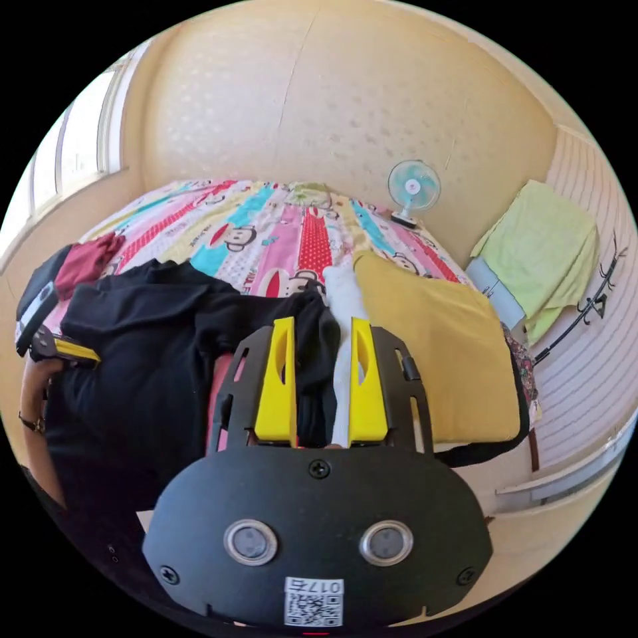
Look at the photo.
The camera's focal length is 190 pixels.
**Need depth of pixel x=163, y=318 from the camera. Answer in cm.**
31.8 cm

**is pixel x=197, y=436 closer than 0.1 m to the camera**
no

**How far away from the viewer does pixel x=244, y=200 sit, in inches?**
35.7 in

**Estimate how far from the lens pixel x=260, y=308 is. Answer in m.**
0.379 m

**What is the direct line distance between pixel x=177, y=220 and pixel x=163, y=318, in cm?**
65.0 cm

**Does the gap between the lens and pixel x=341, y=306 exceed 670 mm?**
no

